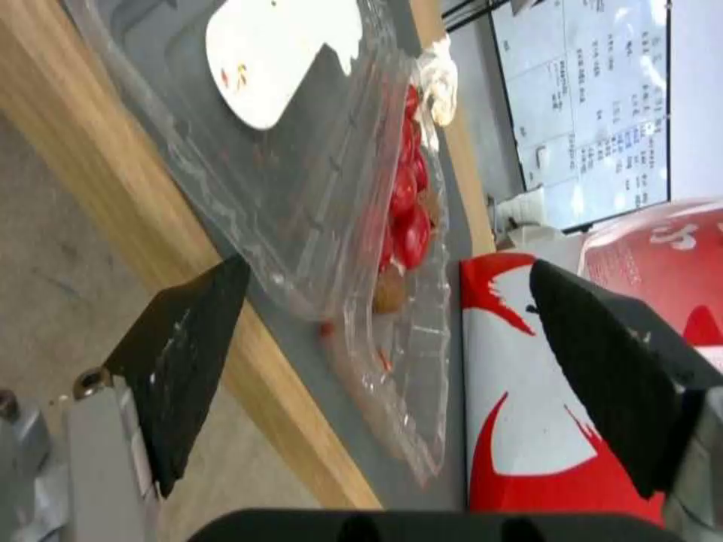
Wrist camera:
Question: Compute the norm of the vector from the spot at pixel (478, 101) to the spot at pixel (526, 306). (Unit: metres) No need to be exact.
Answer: 3.19 m

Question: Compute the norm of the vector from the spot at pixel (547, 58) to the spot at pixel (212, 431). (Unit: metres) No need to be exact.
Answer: 2.93 m

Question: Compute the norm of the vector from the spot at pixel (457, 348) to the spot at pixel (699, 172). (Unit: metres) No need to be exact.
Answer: 3.38 m

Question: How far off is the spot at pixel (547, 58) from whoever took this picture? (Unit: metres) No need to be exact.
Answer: 2.72 m

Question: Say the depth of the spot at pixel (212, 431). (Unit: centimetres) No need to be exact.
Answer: 97 cm

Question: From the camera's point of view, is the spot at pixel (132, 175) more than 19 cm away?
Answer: No

